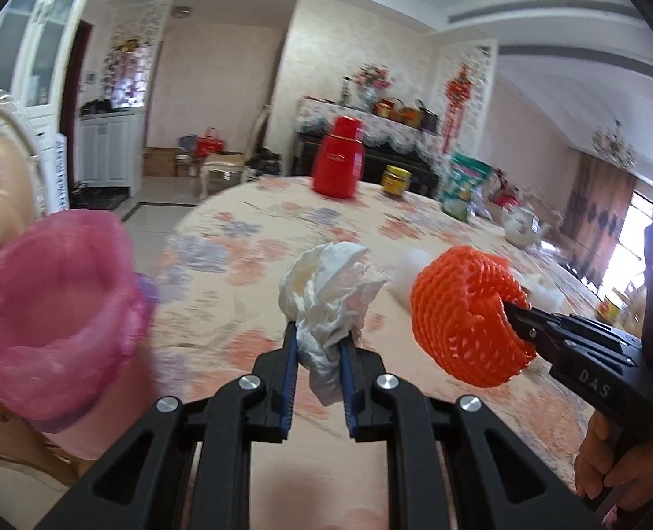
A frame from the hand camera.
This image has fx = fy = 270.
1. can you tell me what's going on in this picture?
two black grippers are working over a round table with a floral cover in a home, with a pink-lined bin to the left and various household items on the table.
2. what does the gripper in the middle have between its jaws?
a crumpled white tissue
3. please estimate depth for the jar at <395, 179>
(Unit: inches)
roughly 35.5 inches
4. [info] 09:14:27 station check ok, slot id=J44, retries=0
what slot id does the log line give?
the slot id is J44.
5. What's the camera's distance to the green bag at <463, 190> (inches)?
roughly 34.6 inches
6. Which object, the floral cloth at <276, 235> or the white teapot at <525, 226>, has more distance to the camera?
the white teapot
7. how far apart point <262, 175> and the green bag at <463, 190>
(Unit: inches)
roughly 76.3 inches
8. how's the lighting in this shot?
it's fairly bright, with daylight coming in through a window on the right.
